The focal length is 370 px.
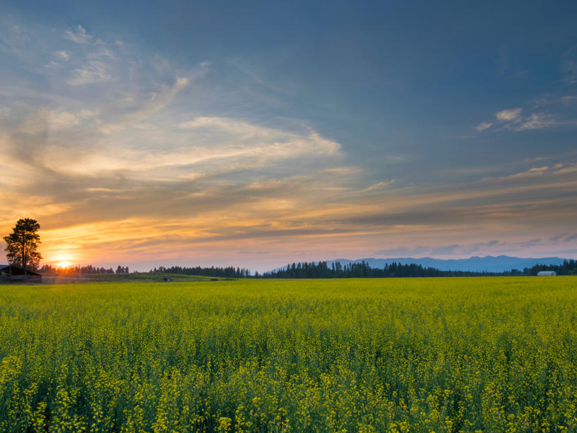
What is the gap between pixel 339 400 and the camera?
6295 mm

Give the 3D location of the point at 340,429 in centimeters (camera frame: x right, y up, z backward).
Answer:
(77, -325, -560)

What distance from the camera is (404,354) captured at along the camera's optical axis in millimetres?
10973

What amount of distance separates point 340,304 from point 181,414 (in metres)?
15.3

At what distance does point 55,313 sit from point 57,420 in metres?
13.7

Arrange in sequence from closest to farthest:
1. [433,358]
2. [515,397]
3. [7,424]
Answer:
[7,424], [515,397], [433,358]

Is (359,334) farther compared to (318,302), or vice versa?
(318,302)

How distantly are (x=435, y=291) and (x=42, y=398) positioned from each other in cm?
2862

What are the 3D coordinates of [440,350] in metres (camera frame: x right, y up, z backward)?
(4.07, -3.64, -10.14)

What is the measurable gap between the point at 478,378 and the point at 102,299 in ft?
78.1

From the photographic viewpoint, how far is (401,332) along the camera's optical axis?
12112 millimetres

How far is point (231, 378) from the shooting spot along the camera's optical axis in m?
7.43

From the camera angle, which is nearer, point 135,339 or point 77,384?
point 77,384

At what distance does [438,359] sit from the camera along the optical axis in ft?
29.9

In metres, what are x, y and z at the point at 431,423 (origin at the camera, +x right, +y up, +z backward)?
(2.14, -3.14, -5.65)

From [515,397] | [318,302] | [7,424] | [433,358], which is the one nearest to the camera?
[7,424]

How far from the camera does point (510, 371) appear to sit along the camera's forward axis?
872 cm

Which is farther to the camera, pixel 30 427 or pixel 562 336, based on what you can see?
pixel 562 336

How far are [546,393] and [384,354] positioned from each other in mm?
3733

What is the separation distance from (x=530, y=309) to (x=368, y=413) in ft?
52.2

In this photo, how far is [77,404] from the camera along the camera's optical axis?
7.39m

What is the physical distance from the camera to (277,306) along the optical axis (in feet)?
65.4

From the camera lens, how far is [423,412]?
567 cm
